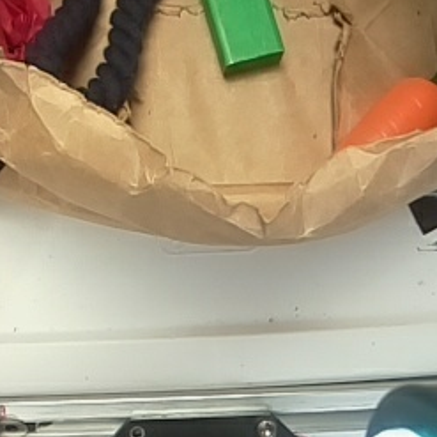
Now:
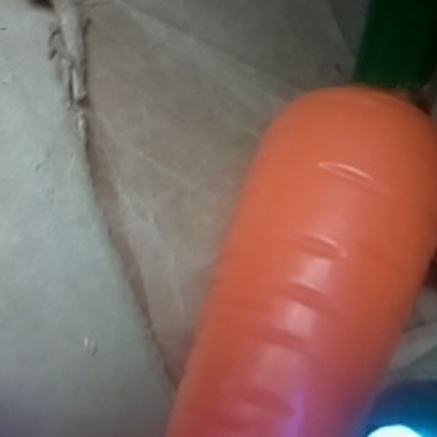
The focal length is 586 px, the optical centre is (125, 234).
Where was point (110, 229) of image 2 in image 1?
[334, 100]
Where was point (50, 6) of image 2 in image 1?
[341, 26]
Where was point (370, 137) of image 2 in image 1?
[425, 91]
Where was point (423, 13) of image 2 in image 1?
out of view
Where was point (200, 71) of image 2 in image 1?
[381, 63]
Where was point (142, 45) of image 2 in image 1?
[365, 48]
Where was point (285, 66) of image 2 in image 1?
[412, 72]
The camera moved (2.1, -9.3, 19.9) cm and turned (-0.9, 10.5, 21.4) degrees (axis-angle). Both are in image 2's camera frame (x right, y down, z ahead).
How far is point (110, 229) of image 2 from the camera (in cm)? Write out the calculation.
Match in image 1: (334, 100)
Lens distortion: small
Corrected for the turn = (334, 100) rotated by (0.9, -10.5, -21.4) degrees = (161, 50)
Disparity in y = 50 - 229 = -179 px
Pixels from centre = 50 - 234 = -184 px
Depth = (focal length · move down - pixels from centre · move ahead) / disparity = (586 · (-9.3) - (-184) · 19.9) / (-179) = (-5449.8 - (-3661.6)) / (-179) = -1788.2 / (-179) = 10.0 cm
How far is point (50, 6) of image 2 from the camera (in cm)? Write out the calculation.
Match in image 1: (341, 26)
Lens distortion: too large to triangulate
Estimated depth ≈ 10.0 cm
